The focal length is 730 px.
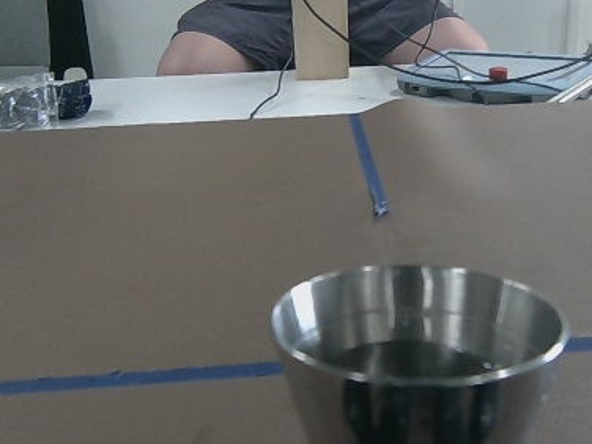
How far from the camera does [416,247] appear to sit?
427 millimetres

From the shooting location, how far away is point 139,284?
0.412 m

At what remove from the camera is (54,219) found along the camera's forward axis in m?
0.504

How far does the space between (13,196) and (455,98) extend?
0.735 meters

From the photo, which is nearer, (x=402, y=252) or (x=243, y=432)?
(x=243, y=432)

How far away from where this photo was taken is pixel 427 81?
113.5 cm

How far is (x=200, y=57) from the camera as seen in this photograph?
1.443 m

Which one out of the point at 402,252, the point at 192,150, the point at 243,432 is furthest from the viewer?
the point at 192,150

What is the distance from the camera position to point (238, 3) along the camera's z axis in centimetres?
155.9

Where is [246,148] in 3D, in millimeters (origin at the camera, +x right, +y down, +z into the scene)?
(-41, -62, 619)

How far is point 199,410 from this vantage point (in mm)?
307

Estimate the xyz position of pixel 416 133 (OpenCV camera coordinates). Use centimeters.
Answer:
(10.5, -7.8, 63.1)

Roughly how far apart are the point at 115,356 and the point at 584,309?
0.738 feet

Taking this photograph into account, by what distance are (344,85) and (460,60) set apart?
0.206 meters

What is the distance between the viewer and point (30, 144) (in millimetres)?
671

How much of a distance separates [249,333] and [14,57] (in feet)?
6.662

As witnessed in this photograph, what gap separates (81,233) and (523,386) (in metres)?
0.354

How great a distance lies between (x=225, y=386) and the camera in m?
0.320

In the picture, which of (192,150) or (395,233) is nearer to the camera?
(395,233)

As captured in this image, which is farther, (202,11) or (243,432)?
(202,11)

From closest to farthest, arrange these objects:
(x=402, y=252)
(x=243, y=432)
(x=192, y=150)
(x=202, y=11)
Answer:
(x=243, y=432) → (x=402, y=252) → (x=192, y=150) → (x=202, y=11)

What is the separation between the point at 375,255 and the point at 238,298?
0.085 metres

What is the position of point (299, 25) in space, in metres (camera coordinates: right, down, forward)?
(0.007, -0.338, 1.250)
